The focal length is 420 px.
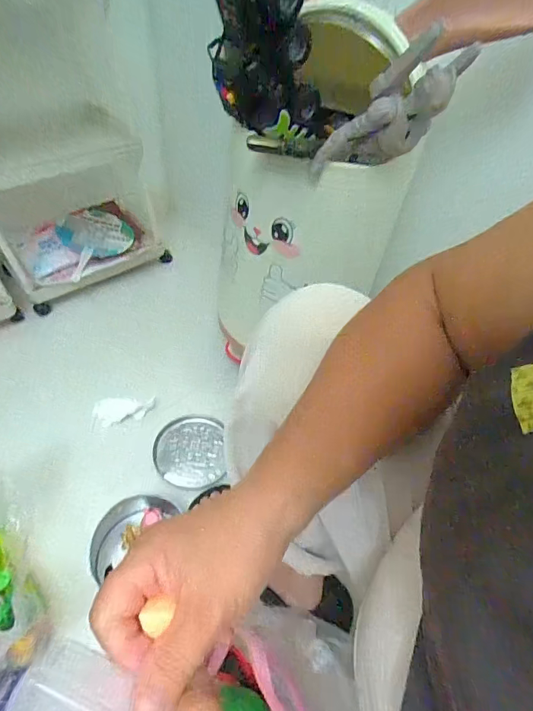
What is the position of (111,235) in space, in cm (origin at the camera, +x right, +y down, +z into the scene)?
(-36.9, -28.6, 100.8)

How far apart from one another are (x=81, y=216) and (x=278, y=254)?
66.3cm

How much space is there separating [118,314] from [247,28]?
686 mm

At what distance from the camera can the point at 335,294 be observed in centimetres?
40.6

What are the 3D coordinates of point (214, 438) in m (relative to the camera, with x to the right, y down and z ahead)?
(-0.093, 0.147, 0.752)

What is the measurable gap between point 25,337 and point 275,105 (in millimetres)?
726

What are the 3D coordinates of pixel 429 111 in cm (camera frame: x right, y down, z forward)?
(15.4, -23.1, 39.9)

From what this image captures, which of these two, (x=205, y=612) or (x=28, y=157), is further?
(x=28, y=157)

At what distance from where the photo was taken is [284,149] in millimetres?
429

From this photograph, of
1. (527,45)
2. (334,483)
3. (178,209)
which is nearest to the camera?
(334,483)

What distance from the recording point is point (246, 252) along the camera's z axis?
1.887 feet

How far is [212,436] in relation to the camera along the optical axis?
29.63 inches

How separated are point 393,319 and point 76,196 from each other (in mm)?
944

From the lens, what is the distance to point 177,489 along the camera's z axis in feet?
2.252

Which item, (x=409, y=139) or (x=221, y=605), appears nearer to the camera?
(x=221, y=605)

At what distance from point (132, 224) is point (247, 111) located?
2.217ft

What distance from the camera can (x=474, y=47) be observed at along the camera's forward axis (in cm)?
37.4

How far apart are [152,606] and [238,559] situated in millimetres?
50

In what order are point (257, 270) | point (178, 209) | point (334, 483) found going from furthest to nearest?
point (178, 209) → point (257, 270) → point (334, 483)

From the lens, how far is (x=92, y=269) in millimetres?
921

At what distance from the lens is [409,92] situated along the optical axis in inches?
15.35

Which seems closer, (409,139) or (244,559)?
(244,559)

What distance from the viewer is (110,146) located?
862mm
